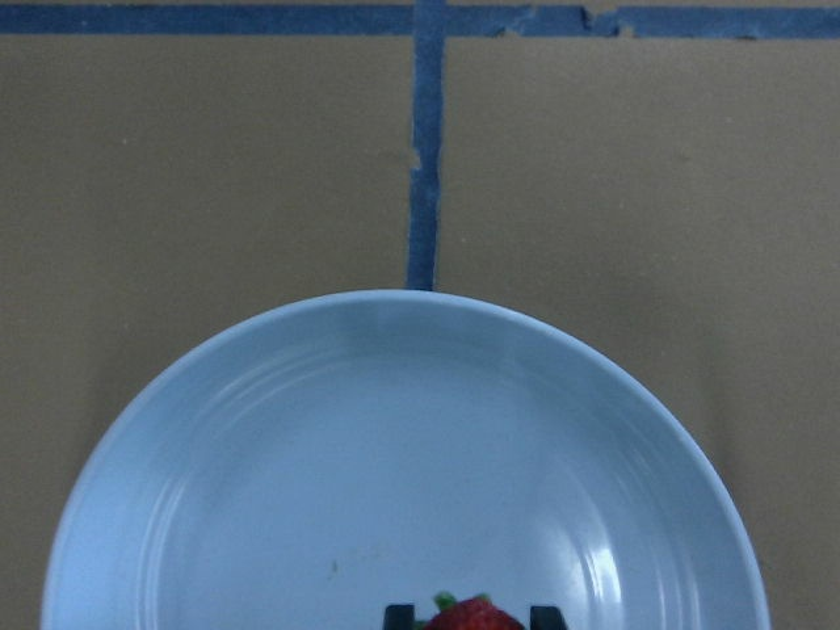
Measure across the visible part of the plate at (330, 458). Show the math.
True size ≈ 17.0 cm
Edges: (88, 460), (708, 460)
Size in the image = 708 − 88 = 620 px
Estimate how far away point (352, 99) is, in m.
0.189
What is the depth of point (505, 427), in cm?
18.3
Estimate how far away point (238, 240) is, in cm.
19.1
